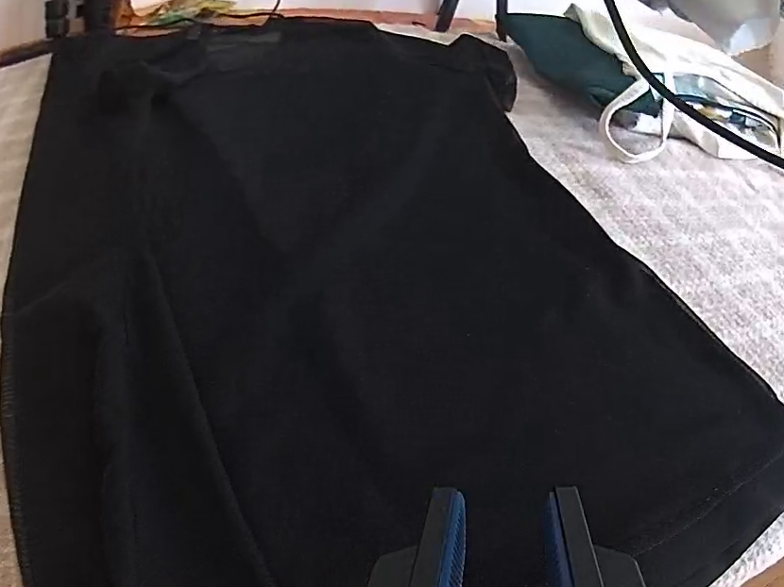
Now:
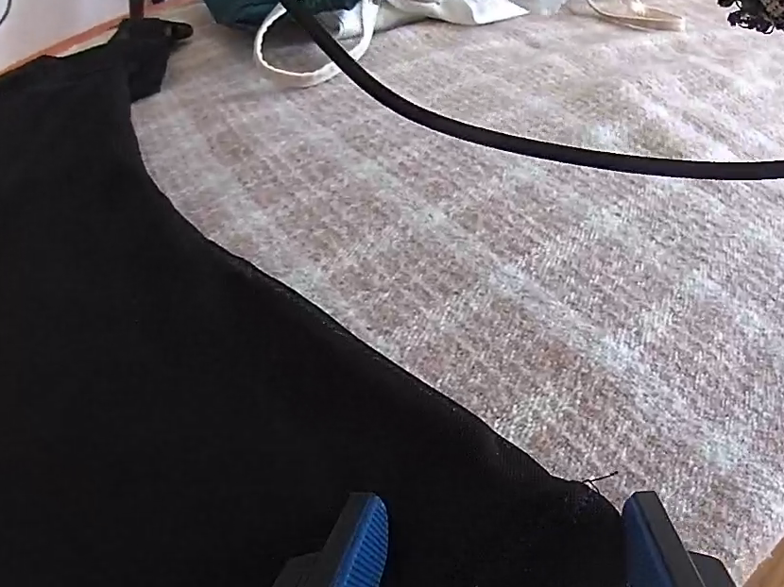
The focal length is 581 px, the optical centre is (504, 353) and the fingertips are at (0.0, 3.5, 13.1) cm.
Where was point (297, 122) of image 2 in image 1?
[630, 187]
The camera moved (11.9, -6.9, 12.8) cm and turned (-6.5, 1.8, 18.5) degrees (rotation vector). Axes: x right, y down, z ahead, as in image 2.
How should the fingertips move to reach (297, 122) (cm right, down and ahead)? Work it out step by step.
Match in image 1: (630, 187)
Lens distortion: too large to triangulate
Estimated depth ≈ 23.1 cm
Right of the camera ≈ -9.2 cm
Down from the camera ≈ -10.3 cm
From the fingertips = (right, down, depth) - fingertips = (-9.2, -10.3, 23.1) - (0.0, 3.5, 13.1) = (-9.2, -13.8, 10.0) cm
Between the fingers? no
